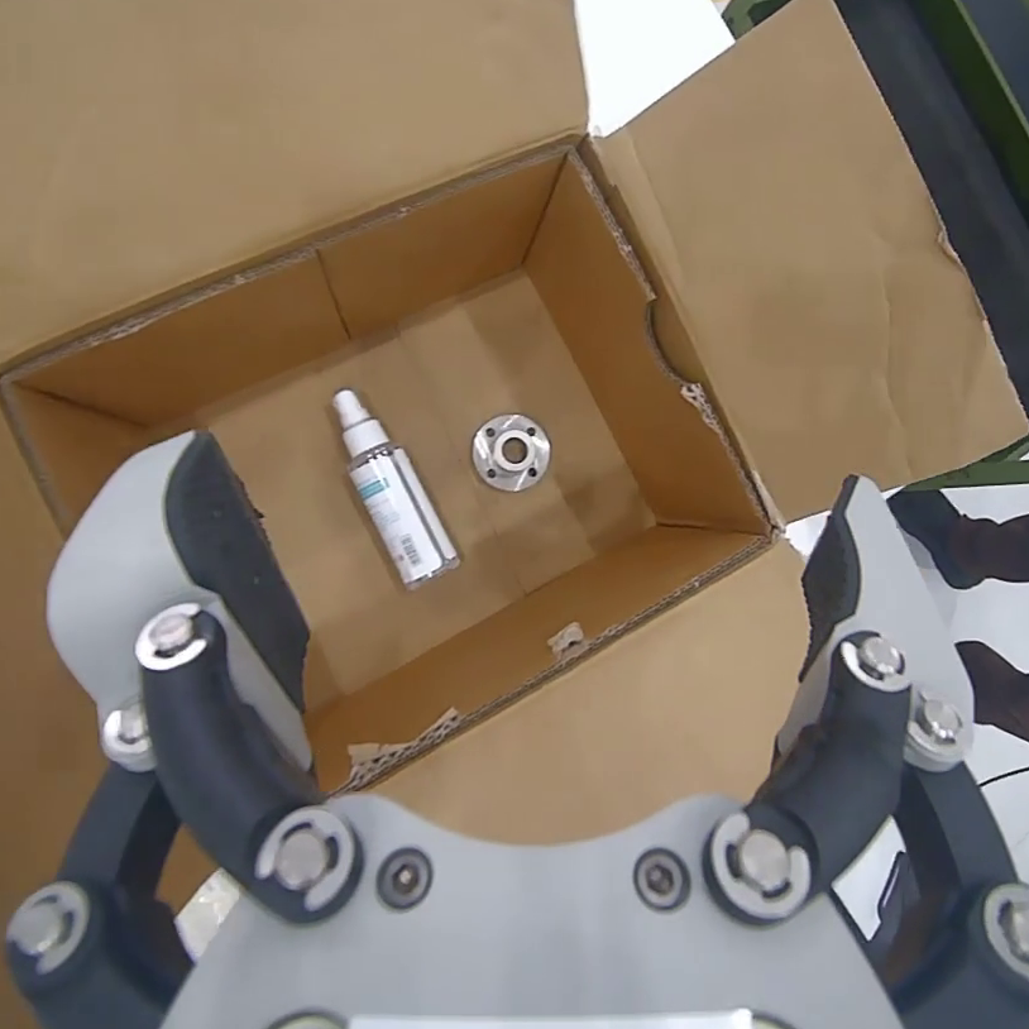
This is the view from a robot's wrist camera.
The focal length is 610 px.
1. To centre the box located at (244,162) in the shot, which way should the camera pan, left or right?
left
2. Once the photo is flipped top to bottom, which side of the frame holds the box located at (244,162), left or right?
left
